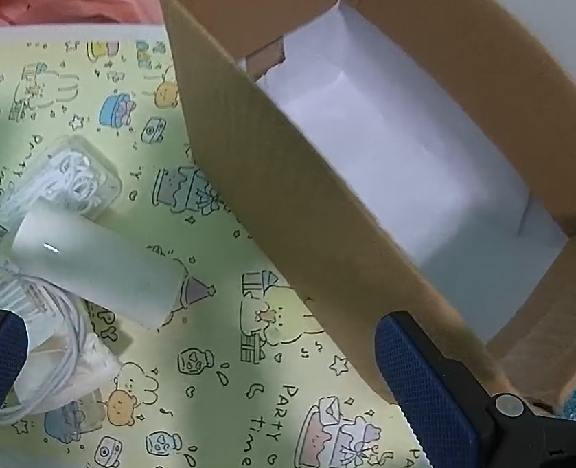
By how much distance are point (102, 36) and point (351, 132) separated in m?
0.207

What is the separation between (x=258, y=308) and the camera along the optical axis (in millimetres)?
265

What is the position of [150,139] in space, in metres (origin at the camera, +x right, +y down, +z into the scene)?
(-0.095, -0.066, 0.281)

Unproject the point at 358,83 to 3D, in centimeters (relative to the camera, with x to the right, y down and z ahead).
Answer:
(5.4, -10.5, 28.9)

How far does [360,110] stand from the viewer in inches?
11.47

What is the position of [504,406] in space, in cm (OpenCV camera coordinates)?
(5.0, 3.9, 8.0)

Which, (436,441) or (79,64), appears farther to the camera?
(79,64)

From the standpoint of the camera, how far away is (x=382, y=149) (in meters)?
0.288

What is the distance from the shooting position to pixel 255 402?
0.824 ft

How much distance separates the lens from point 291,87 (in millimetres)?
283

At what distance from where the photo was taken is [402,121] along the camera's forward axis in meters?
0.289

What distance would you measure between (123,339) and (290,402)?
0.365 feet

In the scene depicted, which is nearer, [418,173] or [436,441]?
[436,441]

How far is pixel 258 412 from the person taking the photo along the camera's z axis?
24.9cm

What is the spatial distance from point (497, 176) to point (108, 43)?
0.309 meters

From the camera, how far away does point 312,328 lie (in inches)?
10.45

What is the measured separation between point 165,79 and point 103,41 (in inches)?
2.55

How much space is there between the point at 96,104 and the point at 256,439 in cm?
25.5

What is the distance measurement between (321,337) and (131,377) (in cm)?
12.1

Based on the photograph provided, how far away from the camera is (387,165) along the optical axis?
286 millimetres
